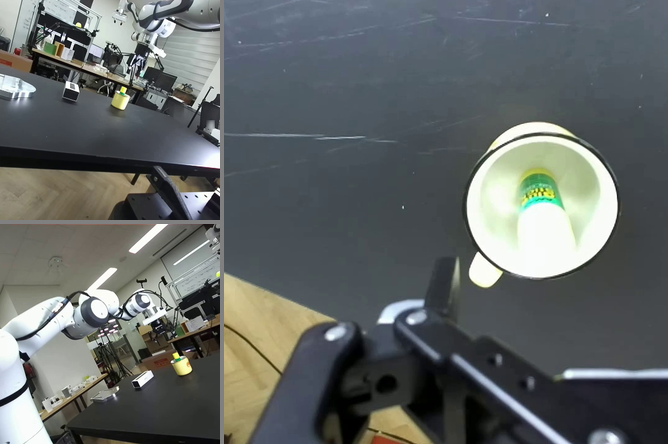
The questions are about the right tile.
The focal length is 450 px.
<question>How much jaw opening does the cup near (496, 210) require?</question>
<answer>3.7 in</answer>
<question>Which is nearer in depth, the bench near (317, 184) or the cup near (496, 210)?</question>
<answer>The cup</answer>
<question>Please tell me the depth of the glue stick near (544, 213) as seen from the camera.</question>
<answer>10.4 in</answer>
